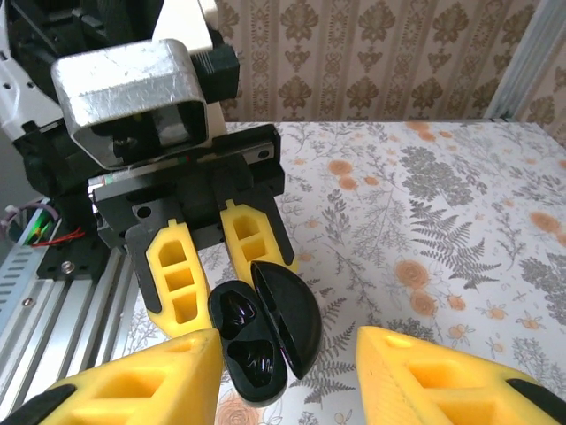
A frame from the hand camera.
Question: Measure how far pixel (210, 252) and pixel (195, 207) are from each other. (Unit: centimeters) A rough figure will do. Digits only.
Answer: 26

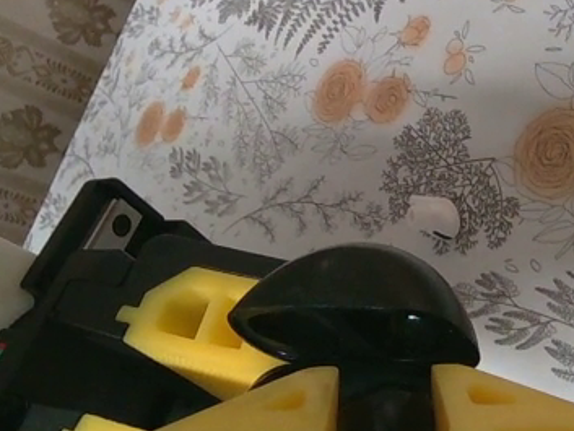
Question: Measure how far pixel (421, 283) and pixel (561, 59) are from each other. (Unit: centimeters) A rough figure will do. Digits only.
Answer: 19

